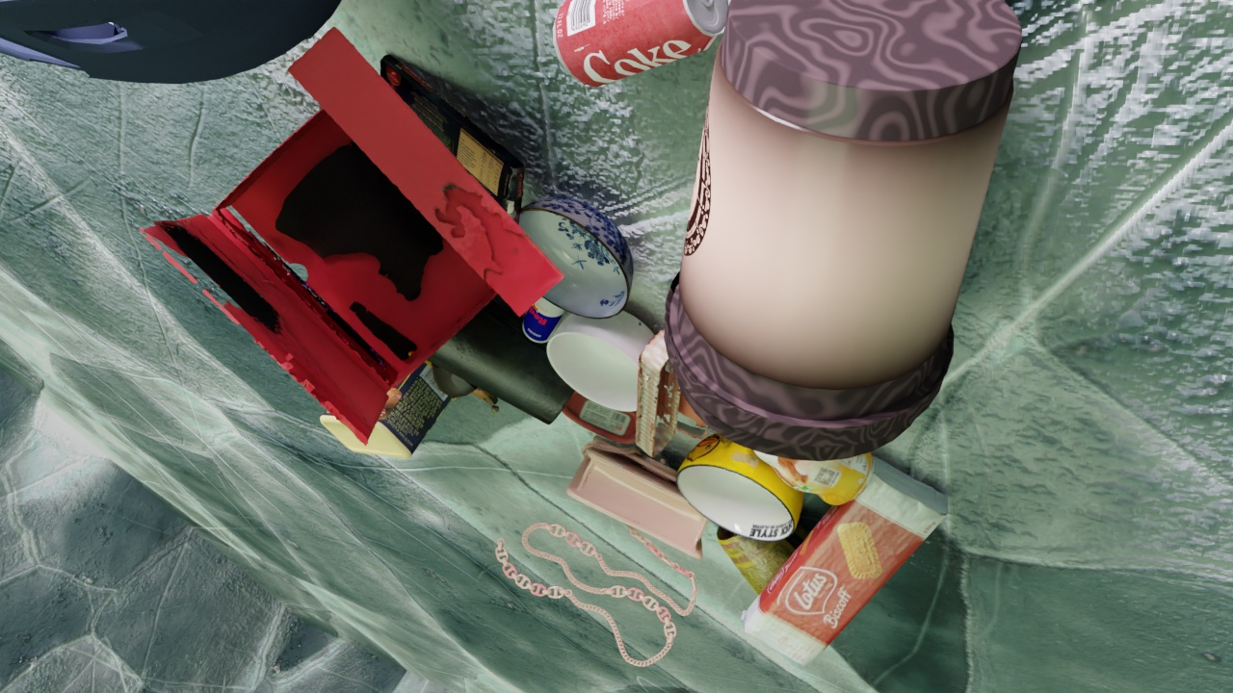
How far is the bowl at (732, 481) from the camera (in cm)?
81.9
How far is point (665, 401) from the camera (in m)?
0.702
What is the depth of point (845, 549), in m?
0.779
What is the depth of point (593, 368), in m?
0.753
